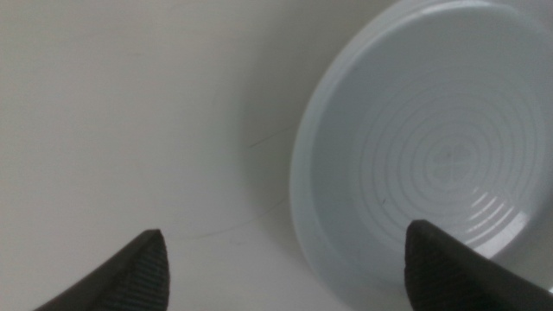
(1) The grey-blue bowl at (432, 148) — how far ahead of the fingertips along the approach axis? Roughly is fine. Reply in plain English.
Solution: Counting only the direction the gripper points, the grey-blue bowl at (432, 148) is ahead of the jaw tips by 87 mm.
(2) For alignment with the grey-blue bowl at (432, 148), would you move the gripper left or right? Reply in plain English.
Solution: To center on the grey-blue bowl at (432, 148), the arm must translate right.
